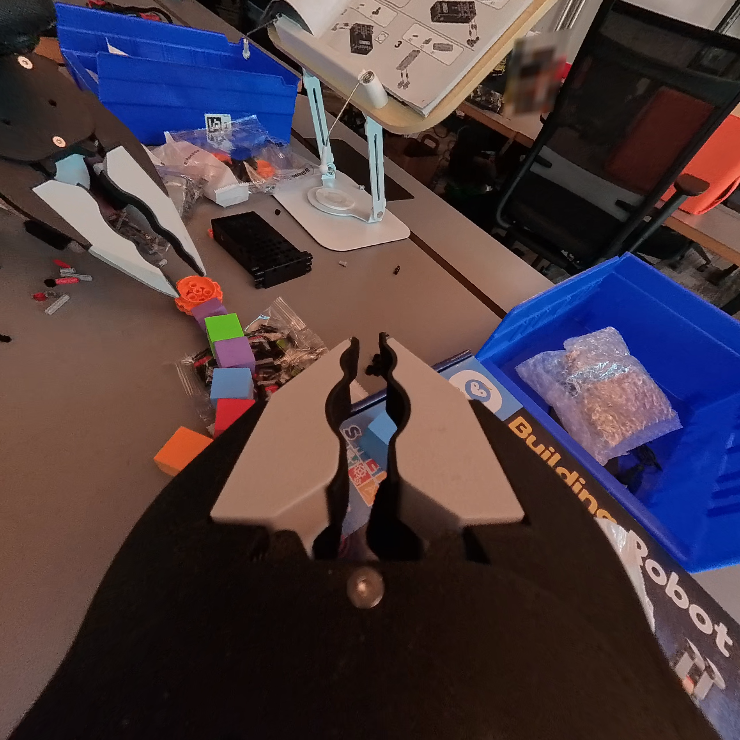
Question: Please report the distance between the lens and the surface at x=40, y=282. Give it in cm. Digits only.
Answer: 28.2

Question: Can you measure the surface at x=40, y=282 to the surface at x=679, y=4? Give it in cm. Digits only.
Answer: 620.8

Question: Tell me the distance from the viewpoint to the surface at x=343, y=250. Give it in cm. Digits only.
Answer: 42.7

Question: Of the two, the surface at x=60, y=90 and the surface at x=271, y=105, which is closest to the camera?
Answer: surface at x=60, y=90

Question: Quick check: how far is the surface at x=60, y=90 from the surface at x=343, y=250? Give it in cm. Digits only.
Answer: 27.8

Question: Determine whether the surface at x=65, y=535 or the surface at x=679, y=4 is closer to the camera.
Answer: surface at x=65, y=535

